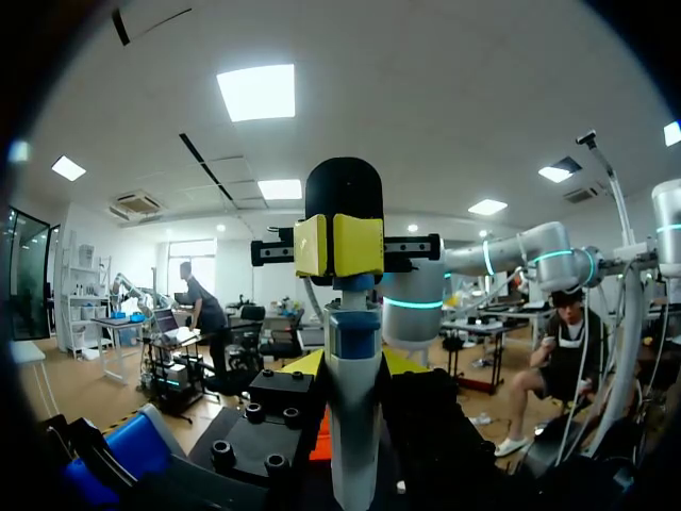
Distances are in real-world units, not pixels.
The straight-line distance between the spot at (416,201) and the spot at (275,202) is 2.42 metres.
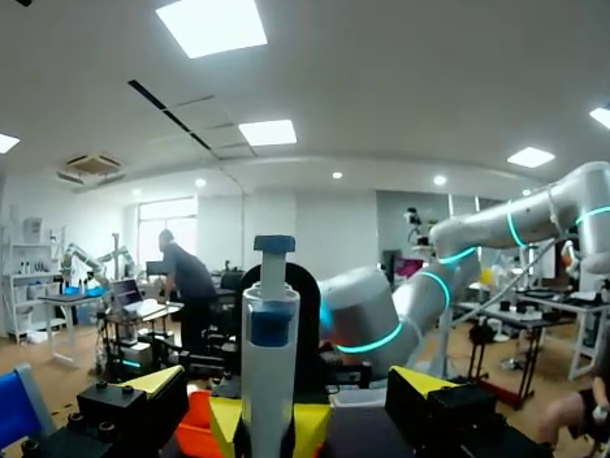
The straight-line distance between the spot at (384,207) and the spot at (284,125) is 3.14 metres.
